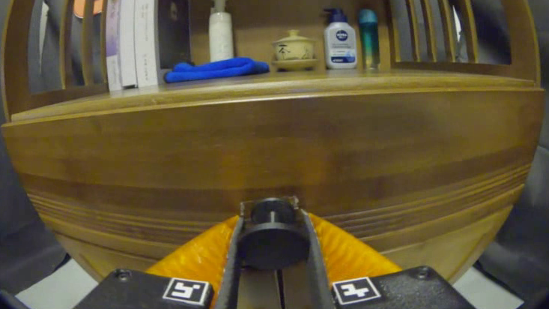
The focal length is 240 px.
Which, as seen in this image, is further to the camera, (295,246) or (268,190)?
(268,190)

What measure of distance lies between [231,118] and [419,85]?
11.0 centimetres

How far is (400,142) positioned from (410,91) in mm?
35

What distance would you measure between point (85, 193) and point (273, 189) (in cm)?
15.0

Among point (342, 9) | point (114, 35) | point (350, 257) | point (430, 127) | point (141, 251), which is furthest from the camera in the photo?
point (342, 9)

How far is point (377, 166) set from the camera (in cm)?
13.6

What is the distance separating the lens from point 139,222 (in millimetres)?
153

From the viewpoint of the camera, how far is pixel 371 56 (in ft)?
1.354

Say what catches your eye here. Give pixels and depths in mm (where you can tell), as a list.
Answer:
- white lotion bottle [340,40]: 380 mm
- saucer [293,64]: 369 mm
- round dark knob [273,233]
- countertop stand upright books [150,25]: 264 mm
- white pump bottle [219,29]: 368 mm
- folded blue cloth [216,69]: 312 mm

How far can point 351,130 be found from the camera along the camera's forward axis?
0.412 feet

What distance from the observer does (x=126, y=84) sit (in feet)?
0.993

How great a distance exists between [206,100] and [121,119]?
0.055 meters

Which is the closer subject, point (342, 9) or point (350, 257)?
point (350, 257)

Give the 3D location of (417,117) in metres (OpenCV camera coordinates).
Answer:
(0.084, -0.022, 0.123)

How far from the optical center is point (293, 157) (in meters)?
0.132

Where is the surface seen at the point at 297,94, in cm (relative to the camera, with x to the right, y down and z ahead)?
(1.2, -3.5, 11.9)

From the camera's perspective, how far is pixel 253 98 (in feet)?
0.389

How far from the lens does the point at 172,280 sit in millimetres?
72
